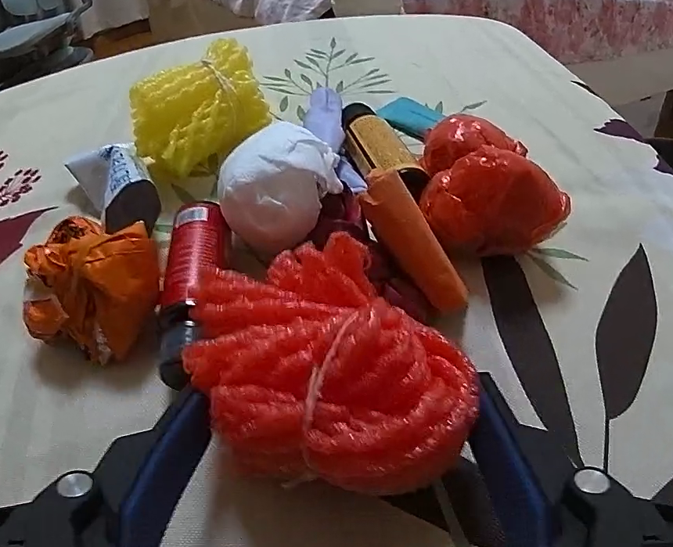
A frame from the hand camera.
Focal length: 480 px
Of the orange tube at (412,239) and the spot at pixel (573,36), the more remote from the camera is the spot at pixel (573,36).
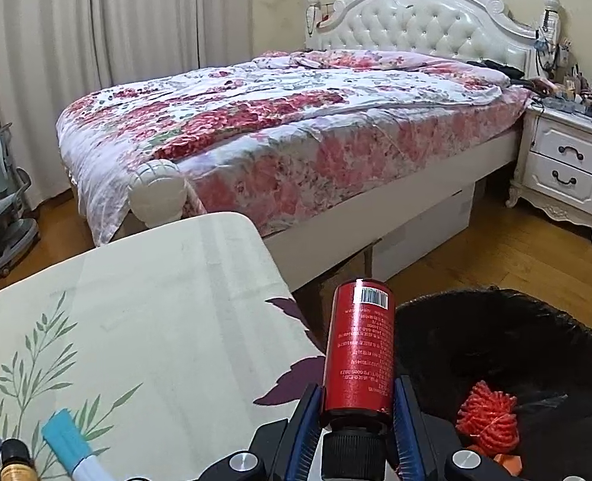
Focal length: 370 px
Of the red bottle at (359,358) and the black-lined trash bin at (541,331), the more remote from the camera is the black-lined trash bin.
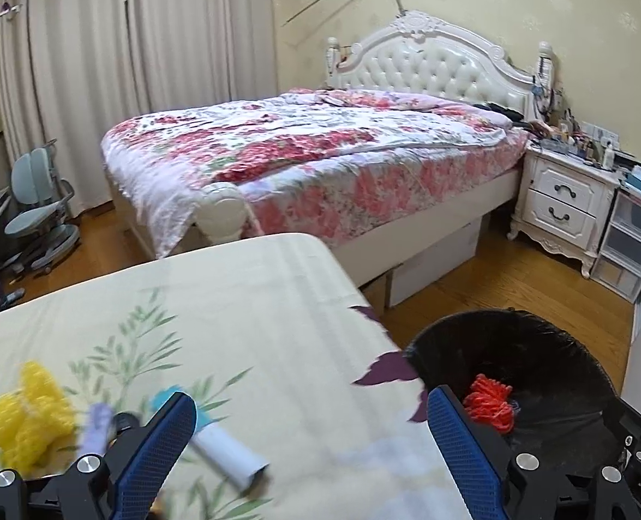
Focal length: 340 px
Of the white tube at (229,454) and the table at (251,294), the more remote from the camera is the table.
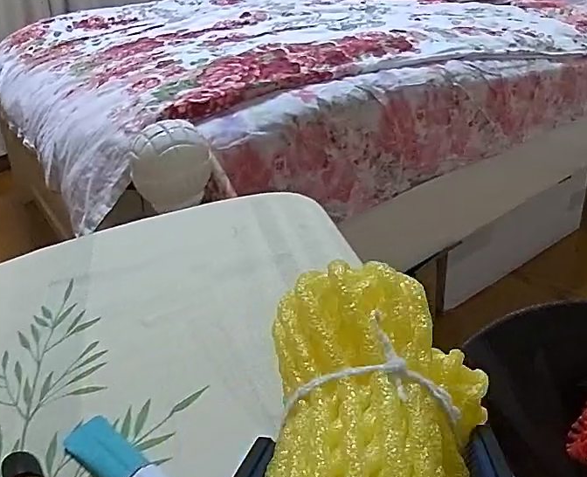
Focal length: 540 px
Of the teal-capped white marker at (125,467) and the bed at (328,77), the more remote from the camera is the bed.
